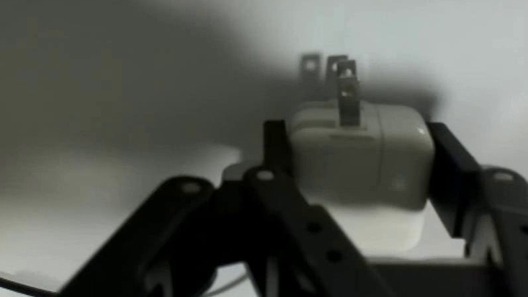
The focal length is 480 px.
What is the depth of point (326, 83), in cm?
17.1
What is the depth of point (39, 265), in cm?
24.3
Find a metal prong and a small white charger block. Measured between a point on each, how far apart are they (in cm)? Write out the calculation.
Metal prong: at (347, 77), depth: about 15.4 cm
Small white charger block: at (363, 164), depth: about 14.7 cm
Offset in the image plane: about 2.7 cm
Depth offset = 15.4 - 14.7 = 0.7 cm
Straight-line distance = sqrt(offset in the image plane^2 + depth offset^2) = sqrt(2.7^2 + 0.7^2) = 2.8 cm
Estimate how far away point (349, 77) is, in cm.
15.4
